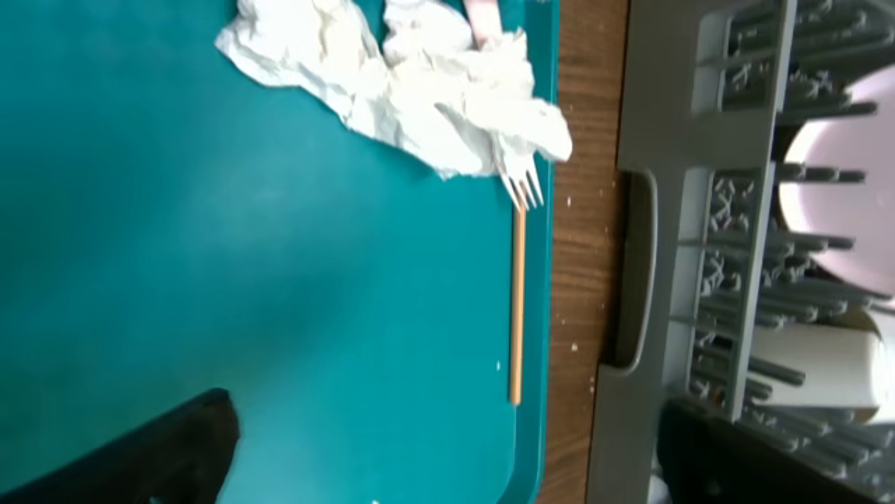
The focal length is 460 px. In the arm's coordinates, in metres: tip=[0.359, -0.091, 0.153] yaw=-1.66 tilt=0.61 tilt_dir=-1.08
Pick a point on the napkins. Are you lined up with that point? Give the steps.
Napkins: pixel (406, 84)
Where the gripper would land if it went straight down: (290, 281)
Error right in the image ≈ 0.050 m
Error up in the image ≈ 0.096 m
Image right, in the arm's axes = (cos(yaw), sin(yaw)) = (cos(-1.66), sin(-1.66)) = (-0.089, -0.996)
Image up, in the arm's axes = (-sin(yaw), cos(yaw)) = (0.996, -0.089)
Move = error right · image right + error up · image up = 0.050 · (-0.089, -0.996) + 0.096 · (0.996, -0.089) = (0.091, -0.058) m
Goal = tip + move = (0.359, -0.091) + (0.091, -0.058) = (0.450, -0.149) m
Distance to move = √(0.091² + (-0.058)²) = 0.108 m
Lined up (within 0.02 m)? 0.108 ≥ 0.02, so no
